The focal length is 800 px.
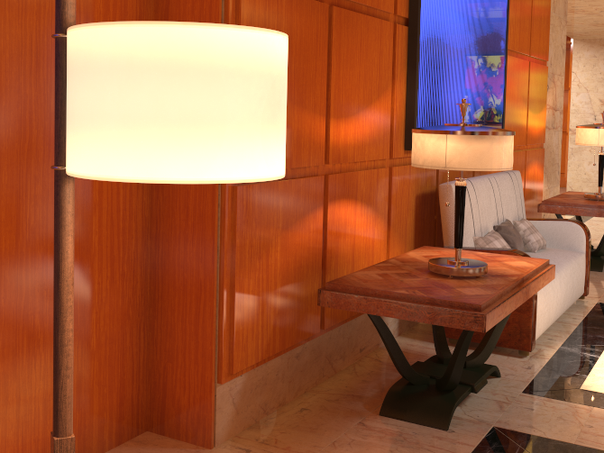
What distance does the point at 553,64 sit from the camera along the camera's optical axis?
8244 millimetres

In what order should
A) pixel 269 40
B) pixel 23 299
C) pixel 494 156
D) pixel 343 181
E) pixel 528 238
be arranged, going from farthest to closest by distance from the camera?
pixel 528 238, pixel 343 181, pixel 494 156, pixel 23 299, pixel 269 40

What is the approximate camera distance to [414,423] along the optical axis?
3.57m

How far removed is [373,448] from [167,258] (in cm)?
112

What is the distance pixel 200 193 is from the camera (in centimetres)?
311

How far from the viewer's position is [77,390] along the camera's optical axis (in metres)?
2.97

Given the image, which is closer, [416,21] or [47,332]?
[47,332]

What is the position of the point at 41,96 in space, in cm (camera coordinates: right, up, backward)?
(-89, 44, -266)

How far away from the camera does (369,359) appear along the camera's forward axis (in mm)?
4444

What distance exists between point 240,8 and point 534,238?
3.35 meters

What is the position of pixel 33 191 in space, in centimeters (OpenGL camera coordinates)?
(-91, 12, -267)

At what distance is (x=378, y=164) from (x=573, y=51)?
1094 centimetres

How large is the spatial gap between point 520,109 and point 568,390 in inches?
137

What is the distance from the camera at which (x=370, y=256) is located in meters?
4.34

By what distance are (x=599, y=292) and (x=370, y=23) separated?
133 inches

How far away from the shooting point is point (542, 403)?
388 cm

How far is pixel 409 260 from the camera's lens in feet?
13.3

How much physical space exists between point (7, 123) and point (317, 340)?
1.97 meters

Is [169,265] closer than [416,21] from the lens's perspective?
Yes

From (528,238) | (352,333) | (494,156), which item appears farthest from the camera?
(528,238)

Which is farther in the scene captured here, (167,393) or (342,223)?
(342,223)

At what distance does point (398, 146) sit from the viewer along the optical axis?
15.0 ft

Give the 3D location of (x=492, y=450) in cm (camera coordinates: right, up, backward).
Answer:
(76, -89, -332)
